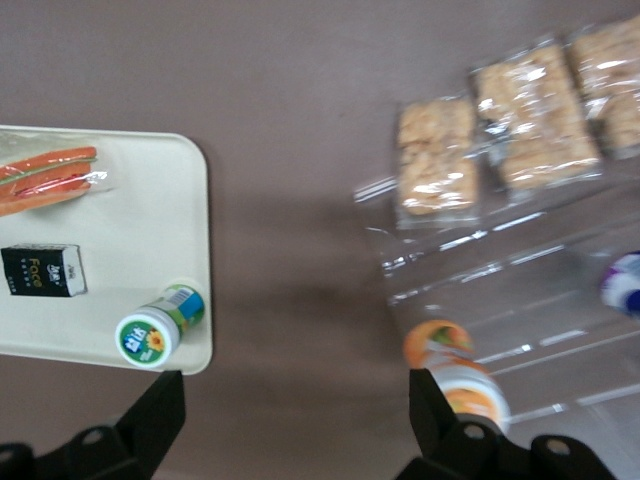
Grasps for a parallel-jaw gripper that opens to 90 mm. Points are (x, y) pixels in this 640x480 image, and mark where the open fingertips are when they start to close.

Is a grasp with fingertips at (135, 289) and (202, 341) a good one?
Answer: Yes

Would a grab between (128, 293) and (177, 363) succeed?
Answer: Yes

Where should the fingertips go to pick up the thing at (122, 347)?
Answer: [[132, 298], [186, 353]]

